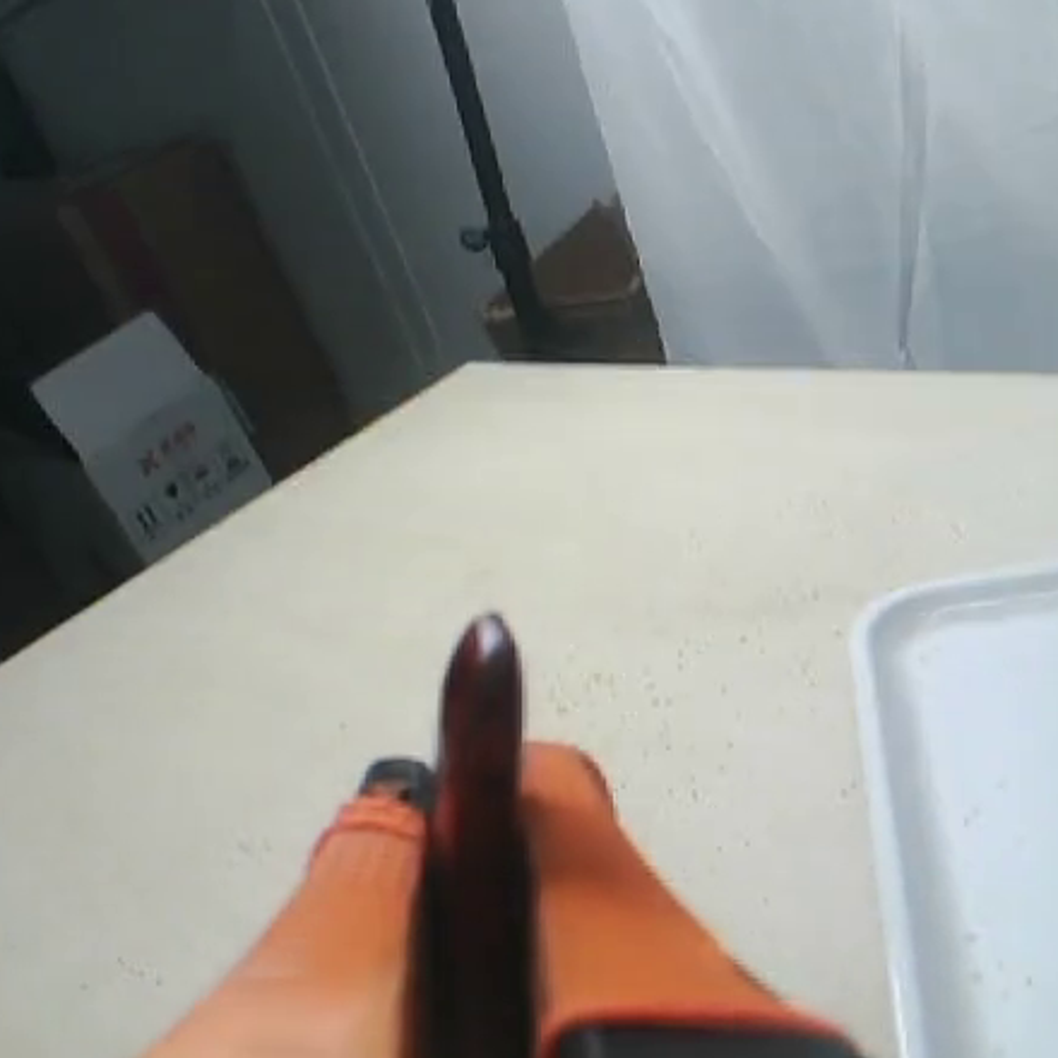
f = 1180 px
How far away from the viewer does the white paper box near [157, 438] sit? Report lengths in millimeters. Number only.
1465

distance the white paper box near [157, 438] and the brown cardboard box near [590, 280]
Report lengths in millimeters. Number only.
704

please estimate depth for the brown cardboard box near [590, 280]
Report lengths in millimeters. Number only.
956

